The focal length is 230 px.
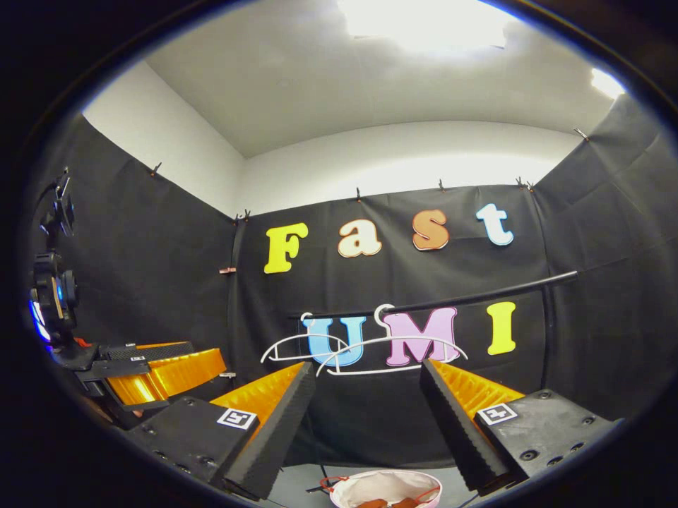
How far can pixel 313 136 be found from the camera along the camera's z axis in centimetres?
212.9

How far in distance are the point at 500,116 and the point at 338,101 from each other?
1.887 metres

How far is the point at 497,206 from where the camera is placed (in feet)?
3.451

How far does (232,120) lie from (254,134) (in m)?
0.334

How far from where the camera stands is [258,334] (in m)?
1.092

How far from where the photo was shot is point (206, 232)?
1.150 meters

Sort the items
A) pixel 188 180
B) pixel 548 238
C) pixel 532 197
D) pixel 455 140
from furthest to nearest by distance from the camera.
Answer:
pixel 455 140 > pixel 188 180 > pixel 532 197 > pixel 548 238

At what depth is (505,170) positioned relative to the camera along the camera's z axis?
1455 millimetres

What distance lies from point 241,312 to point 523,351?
1498 millimetres

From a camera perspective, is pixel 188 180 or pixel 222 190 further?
pixel 222 190

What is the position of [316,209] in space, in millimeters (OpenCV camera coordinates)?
(-135, -300, 1309)

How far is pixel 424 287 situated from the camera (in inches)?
39.01

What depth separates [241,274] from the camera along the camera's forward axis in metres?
1.236

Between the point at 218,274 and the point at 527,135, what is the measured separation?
11.082 feet

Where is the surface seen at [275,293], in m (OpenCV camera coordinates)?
(-0.346, 0.235, 1.161)

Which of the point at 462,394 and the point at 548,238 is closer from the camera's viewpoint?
the point at 462,394

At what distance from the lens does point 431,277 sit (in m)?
1.001

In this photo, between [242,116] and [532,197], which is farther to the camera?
[242,116]

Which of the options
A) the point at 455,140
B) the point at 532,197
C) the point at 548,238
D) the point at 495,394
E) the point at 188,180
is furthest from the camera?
the point at 455,140

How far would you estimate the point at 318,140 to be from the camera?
2085 mm

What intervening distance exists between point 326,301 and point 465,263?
2.370 feet

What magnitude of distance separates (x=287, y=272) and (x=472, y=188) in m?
1.227

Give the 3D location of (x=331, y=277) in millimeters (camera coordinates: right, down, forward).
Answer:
(-38, 134, 1121)
